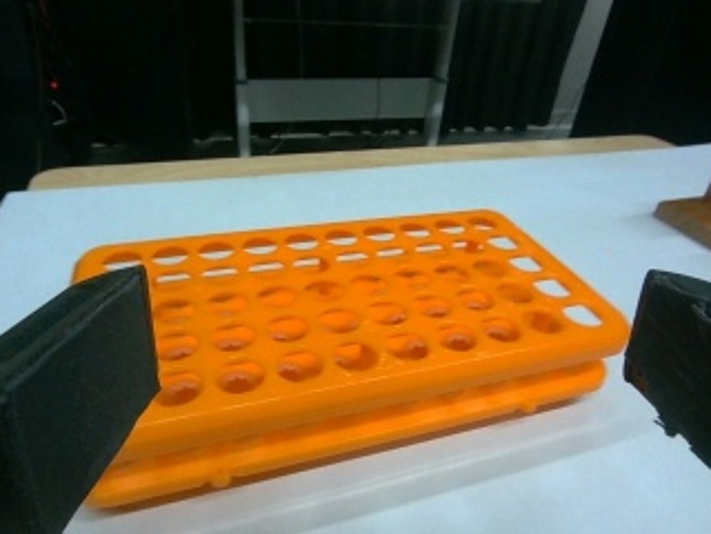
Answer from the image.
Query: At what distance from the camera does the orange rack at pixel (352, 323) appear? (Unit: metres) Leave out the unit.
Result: 0.214
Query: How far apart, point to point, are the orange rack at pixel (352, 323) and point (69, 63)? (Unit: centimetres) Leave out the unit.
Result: 198.5
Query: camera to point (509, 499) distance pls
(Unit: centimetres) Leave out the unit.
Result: 19.9
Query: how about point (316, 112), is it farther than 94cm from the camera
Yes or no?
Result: yes
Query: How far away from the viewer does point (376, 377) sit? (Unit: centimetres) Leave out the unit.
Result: 18.4
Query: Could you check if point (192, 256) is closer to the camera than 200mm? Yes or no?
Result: no
